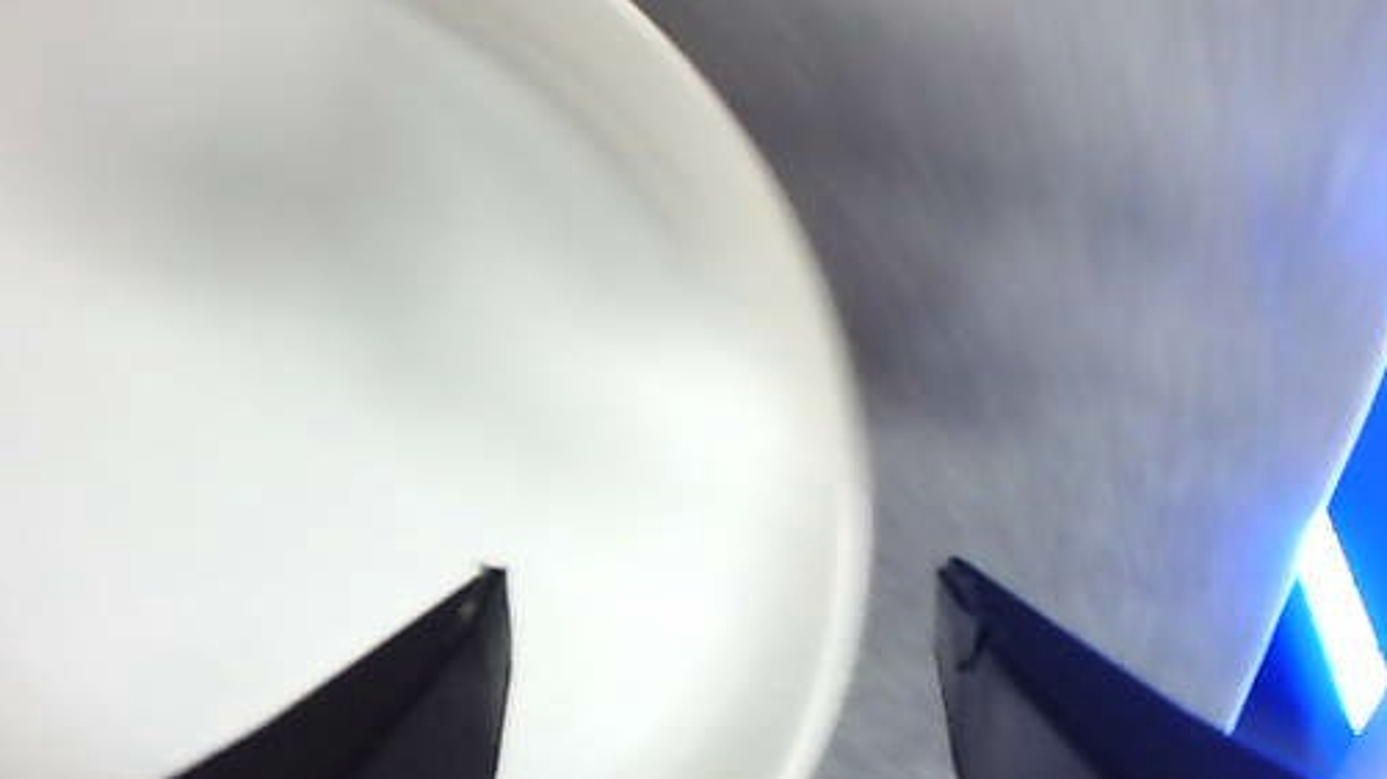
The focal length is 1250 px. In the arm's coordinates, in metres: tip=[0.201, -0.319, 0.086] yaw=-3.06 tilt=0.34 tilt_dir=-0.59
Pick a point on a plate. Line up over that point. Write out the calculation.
Plate: pixel (302, 261)
Going straight down, the gripper lands at: (837, 461)
Error right in the image ≈ -0.091 m
Error up in the image ≈ 0.031 m
Image right, in the arm's axes = (cos(yaw), sin(yaw)) = (cos(-3.06), sin(-3.06)) = (-0.997, -0.082)
Image up, in the arm's axes = (-sin(yaw), cos(yaw)) = (0.082, -0.997)
Move = error right × image right + error up × image up = -0.091 × (-0.997, -0.082) + 0.031 × (0.082, -0.997) = (0.093, -0.023) m
Target = tip + move = (0.201, -0.319) + (0.093, -0.023) = (0.294, -0.342) m
Distance to move = √(0.093² + (-0.023)²) = 0.096 m
Lined up already (within 0.02 m)? 0.096 ≥ 0.02, so no
